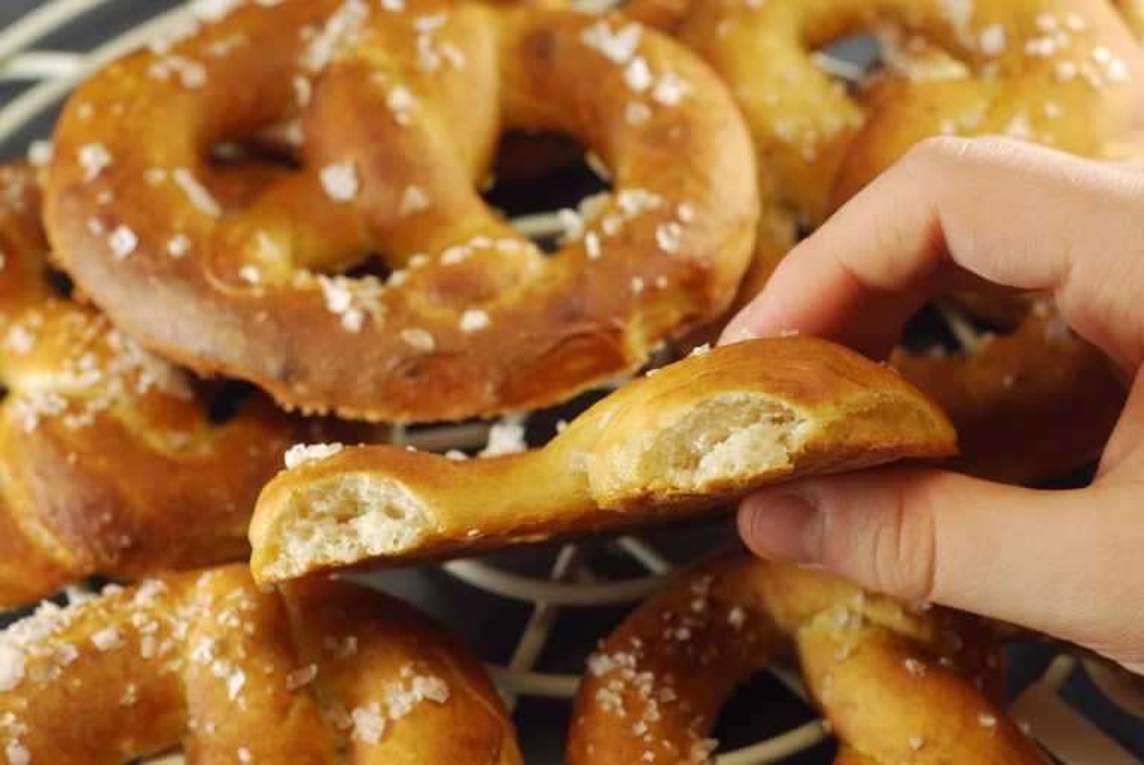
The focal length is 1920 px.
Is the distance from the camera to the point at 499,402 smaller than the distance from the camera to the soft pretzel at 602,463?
No.
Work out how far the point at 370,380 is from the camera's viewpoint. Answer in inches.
I'd say 16.5 in.
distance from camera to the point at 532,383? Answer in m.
About 0.424 m.
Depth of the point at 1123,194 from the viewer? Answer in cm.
I'd estimate 35.6 cm.
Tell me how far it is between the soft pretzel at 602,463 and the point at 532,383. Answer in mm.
Roughly 101 mm.
